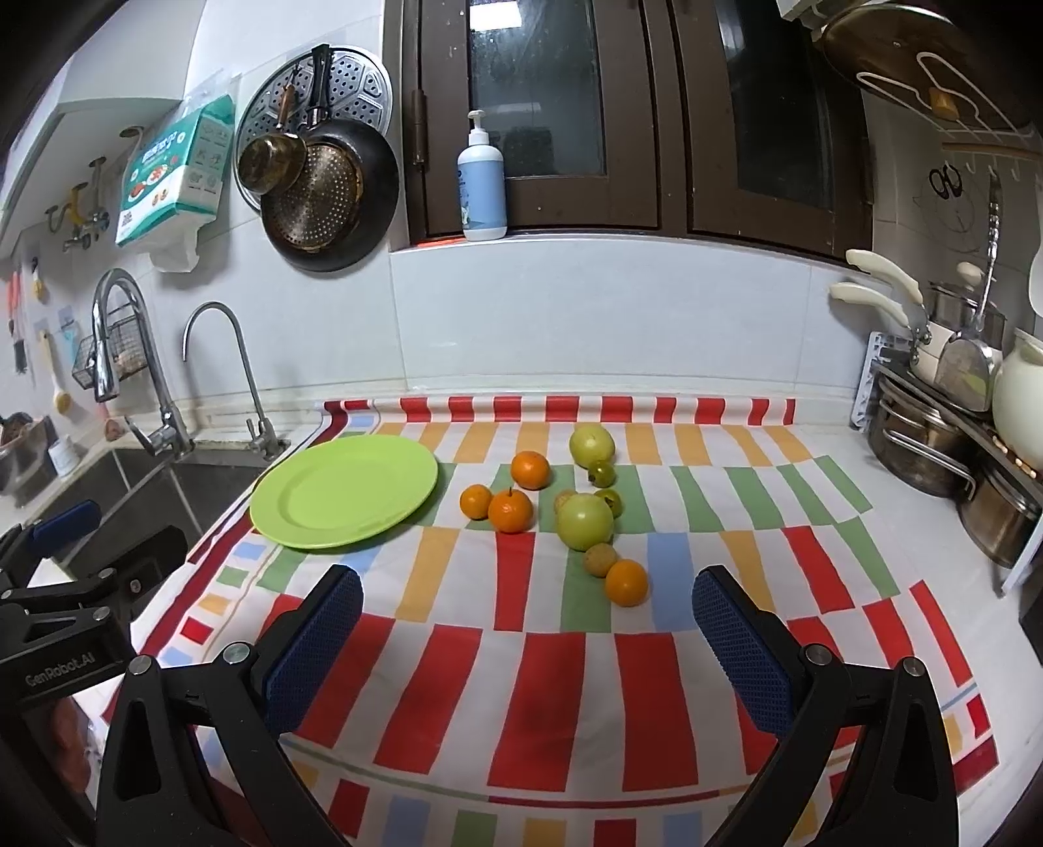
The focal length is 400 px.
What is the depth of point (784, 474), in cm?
41.3
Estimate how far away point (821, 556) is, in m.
0.295
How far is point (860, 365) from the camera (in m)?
0.476
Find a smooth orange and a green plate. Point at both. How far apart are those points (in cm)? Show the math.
Smooth orange: at (530, 468), depth ≈ 40.7 cm
Green plate: at (338, 492), depth ≈ 41.5 cm
Difference across the image ≈ 21.7 cm
Depth difference = 41.5 - 40.7 = 0.8 cm
Distance = √(difference across the image² + depth difference²) = √(21.7² + 0.8²) = 21.7 cm
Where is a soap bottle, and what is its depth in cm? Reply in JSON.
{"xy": [480, 166], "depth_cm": 41.6}
